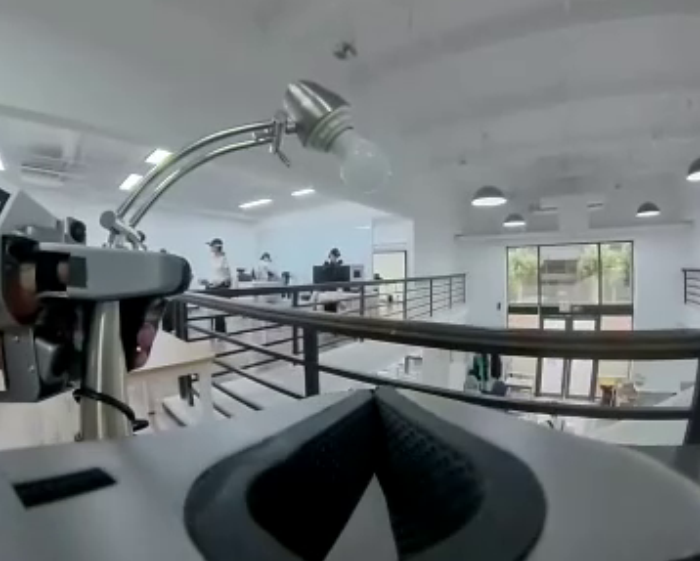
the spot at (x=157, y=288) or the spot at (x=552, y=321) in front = spot at (x=157, y=288)
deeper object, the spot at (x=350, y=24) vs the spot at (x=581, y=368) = spot at (x=581, y=368)
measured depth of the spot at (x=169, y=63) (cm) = 207
